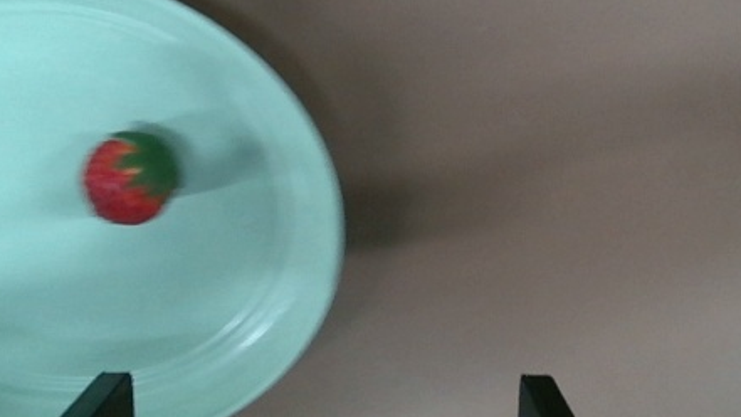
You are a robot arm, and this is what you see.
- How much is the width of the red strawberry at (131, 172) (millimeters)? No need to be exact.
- 30 millimeters.
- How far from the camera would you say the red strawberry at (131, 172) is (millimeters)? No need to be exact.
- 215 millimeters.
